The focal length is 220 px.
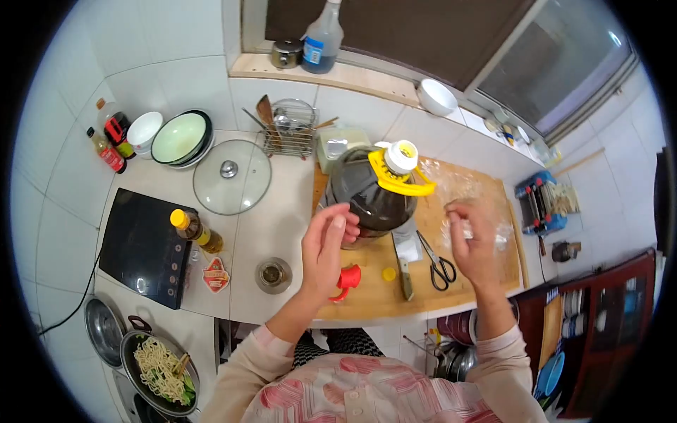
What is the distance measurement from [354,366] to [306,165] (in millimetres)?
568

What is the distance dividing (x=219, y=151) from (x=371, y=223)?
568 mm

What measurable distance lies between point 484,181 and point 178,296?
4.040 ft

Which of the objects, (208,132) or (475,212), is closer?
(475,212)

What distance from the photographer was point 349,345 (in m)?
0.560

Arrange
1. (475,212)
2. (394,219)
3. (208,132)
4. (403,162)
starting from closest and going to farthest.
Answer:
1. (475,212)
2. (403,162)
3. (394,219)
4. (208,132)

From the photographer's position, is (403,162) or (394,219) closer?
(403,162)

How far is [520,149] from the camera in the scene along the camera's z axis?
0.683 m

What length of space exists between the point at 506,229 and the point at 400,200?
819mm

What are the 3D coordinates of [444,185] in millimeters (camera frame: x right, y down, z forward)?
(400, -63, 775)

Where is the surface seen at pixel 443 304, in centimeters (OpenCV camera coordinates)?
(32.7, 33.0, 58.5)

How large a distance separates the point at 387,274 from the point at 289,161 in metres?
0.455

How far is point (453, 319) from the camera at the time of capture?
1.002m

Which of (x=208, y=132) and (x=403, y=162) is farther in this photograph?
(x=208, y=132)

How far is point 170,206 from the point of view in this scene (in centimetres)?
46.3

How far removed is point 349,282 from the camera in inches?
20.27

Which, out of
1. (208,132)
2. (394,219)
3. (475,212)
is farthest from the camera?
(208,132)

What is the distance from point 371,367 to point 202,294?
500mm

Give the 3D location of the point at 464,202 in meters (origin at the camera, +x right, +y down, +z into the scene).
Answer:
(0.171, 0.001, 0.269)

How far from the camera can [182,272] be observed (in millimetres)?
424

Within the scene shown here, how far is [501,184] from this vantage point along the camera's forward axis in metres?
0.903

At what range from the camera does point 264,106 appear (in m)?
0.488

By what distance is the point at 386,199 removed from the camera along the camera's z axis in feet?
1.143
